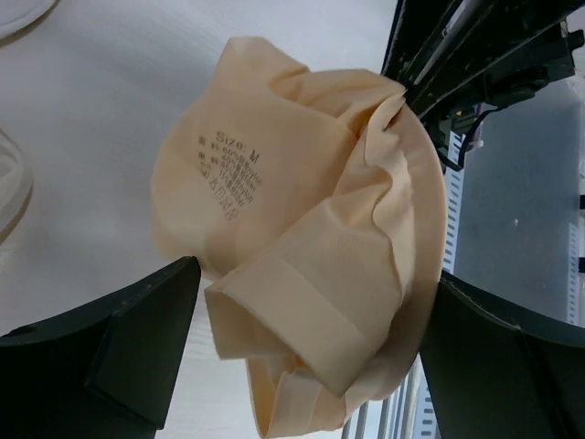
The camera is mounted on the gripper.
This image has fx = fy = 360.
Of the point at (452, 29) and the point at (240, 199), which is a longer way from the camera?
Depth comparison of the point at (452, 29) and the point at (240, 199): the farther is the point at (240, 199).
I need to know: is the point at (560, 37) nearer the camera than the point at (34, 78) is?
No.
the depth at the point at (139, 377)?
The estimated depth of the point at (139, 377) from the camera is 0.096 m.
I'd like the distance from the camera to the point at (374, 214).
As far as I can tell, the point at (374, 214) is 0.101 m from the camera.
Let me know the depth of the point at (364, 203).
The distance from the camera to the point at (364, 203) is 0.102 m.
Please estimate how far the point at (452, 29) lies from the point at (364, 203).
Going straight from the point at (452, 29) to the point at (364, 203) covers 0.061 m.
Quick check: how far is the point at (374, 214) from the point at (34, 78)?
A straight line from the point at (374, 214) to the point at (34, 78) would be 0.219 m long.
